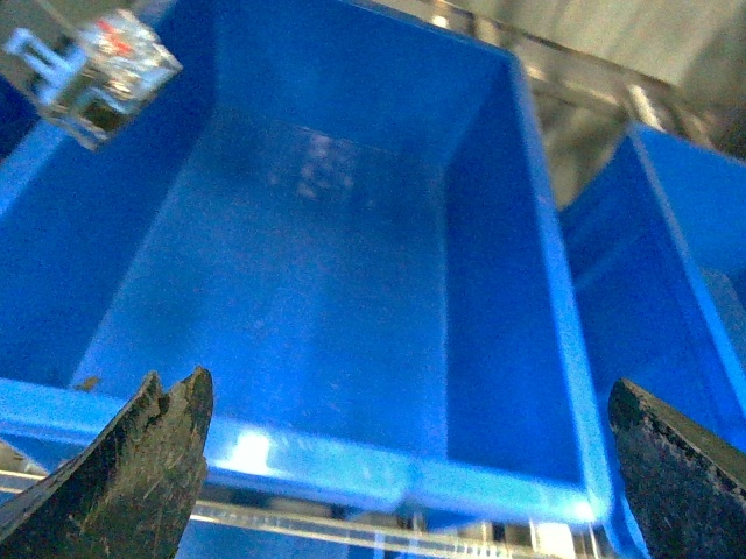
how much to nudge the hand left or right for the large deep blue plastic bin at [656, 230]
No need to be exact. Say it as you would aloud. ten inches right
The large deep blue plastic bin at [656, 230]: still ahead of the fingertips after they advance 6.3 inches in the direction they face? yep
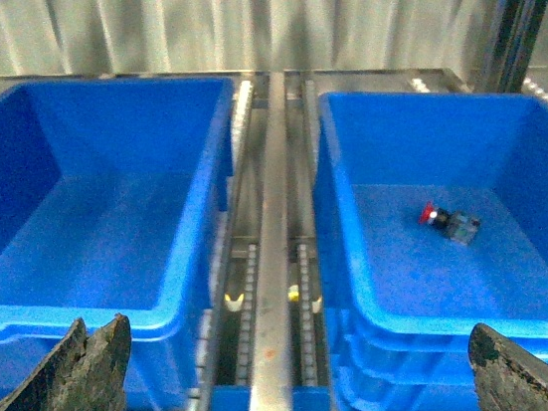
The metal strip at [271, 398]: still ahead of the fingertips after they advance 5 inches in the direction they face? yep
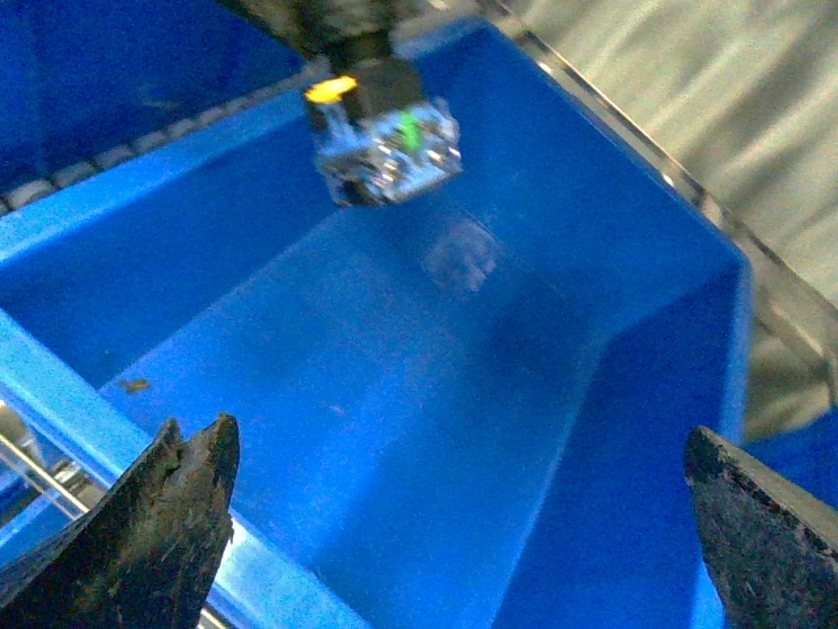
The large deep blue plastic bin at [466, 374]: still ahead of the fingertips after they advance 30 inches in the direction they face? nope
